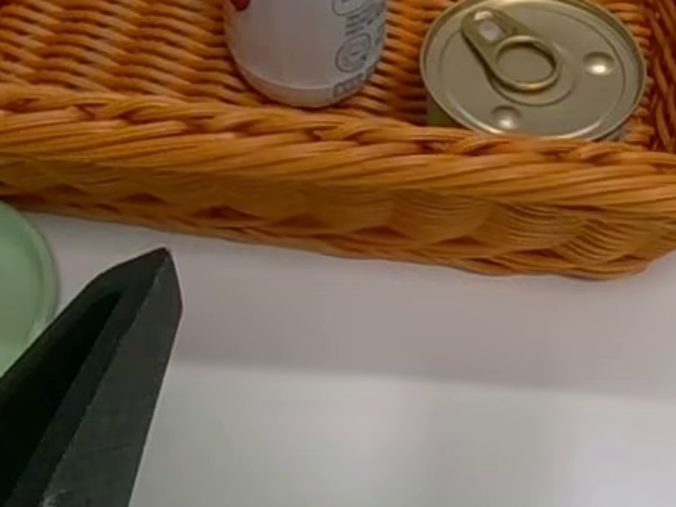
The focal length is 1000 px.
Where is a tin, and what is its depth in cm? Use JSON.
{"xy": [531, 58], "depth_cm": 30.3}
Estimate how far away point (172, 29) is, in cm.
34.1
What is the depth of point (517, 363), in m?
0.31
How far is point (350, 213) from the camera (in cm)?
29.0
